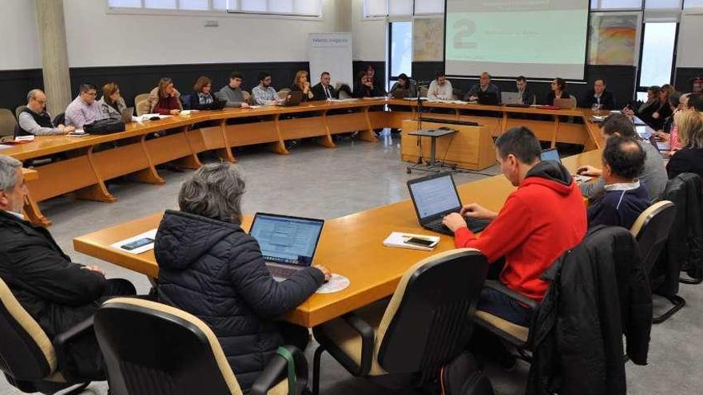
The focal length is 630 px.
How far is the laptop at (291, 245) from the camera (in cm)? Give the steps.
Opposite edges: (249, 230), (322, 230)
Actual size across the view ≈ 28.8 cm
Size in the image = 322 - 249 = 73 px
Depth = focal length * actual size / size in the image = 630 * 28.8 / 73 = 248.5 cm
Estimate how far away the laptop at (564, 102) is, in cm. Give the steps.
Opposite edges: (552, 102), (576, 102)
Actual size across the view ≈ 33.3 cm
Size in the image = 576 - 552 = 24 px
Depth = focal length * actual size / size in the image = 630 * 33.3 / 24 = 874.1 cm
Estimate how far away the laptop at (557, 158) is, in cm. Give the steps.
Opposite edges: (541, 151), (589, 178)
Actual size across the view ≈ 34.4 cm
Size in the image = sqrt((589 - 541)^2 + (178 - 151)^2) = 55 px
Depth = focal length * actual size / size in the image = 630 * 34.4 / 55 = 394.0 cm
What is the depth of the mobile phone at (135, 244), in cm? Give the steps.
Opposite edges: (121, 248), (153, 238)
Actual size across the view ≈ 14.6 cm
Size in the image = sqrt((153 - 121)^2 + (248 - 238)^2) = 34 px
Depth = focal length * actual size / size in the image = 630 * 14.6 / 34 = 270.5 cm
